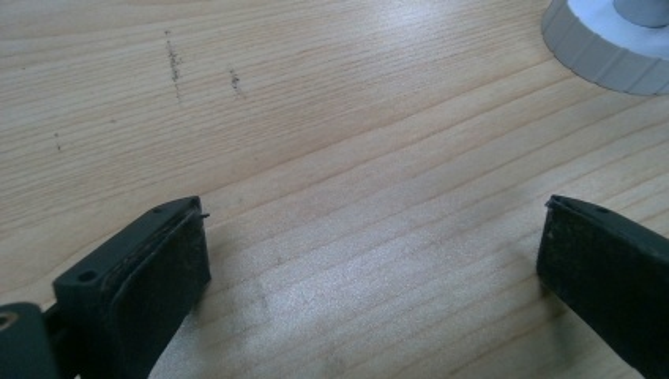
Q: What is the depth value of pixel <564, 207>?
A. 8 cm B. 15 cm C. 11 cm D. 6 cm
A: A
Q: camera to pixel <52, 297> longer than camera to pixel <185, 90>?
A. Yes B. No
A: B
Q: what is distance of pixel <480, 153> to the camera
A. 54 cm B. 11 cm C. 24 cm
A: B
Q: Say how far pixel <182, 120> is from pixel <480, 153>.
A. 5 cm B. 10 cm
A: B
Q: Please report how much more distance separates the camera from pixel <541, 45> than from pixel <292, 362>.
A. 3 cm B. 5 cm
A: B
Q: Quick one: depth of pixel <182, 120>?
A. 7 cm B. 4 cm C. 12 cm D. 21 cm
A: C
